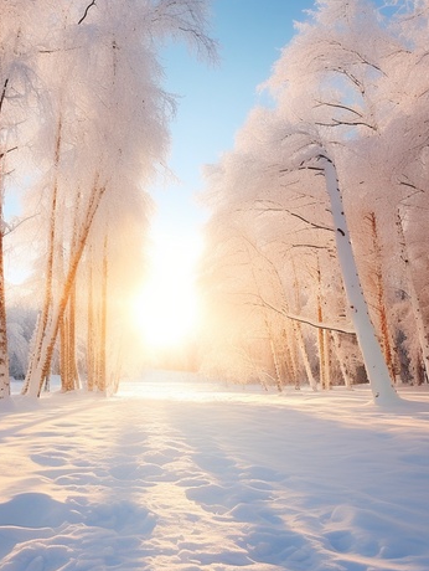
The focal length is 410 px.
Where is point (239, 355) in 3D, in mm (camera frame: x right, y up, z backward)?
(1156, -3264, -18599)

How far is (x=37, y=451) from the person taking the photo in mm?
4117

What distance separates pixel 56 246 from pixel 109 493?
10.7 meters

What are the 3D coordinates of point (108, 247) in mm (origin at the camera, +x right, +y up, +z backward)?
(-3515, 1199, -13676)

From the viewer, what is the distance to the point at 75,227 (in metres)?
11.2

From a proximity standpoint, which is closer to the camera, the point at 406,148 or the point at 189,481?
the point at 189,481

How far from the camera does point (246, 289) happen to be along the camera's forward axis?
14451 mm

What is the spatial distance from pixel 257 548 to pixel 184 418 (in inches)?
194

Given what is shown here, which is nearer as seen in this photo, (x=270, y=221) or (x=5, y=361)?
(x=5, y=361)

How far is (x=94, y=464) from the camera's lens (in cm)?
375

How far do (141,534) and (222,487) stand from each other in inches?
40.3

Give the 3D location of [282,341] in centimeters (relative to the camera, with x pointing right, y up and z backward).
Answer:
(325, -278, -1970)

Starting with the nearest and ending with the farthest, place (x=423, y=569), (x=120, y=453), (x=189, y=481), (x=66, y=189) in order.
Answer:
(x=423, y=569) < (x=189, y=481) < (x=120, y=453) < (x=66, y=189)

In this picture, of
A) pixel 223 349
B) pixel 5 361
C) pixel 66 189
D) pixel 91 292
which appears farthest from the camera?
pixel 223 349

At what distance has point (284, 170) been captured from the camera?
8952 millimetres

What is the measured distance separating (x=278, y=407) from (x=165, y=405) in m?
2.80

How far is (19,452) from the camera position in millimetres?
4025

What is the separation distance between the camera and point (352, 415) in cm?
682

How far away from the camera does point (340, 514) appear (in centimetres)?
267

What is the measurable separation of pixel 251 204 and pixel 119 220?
4582mm

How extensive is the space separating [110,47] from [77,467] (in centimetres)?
907

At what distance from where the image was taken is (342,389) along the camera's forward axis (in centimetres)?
1801

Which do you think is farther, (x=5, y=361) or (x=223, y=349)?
(x=223, y=349)
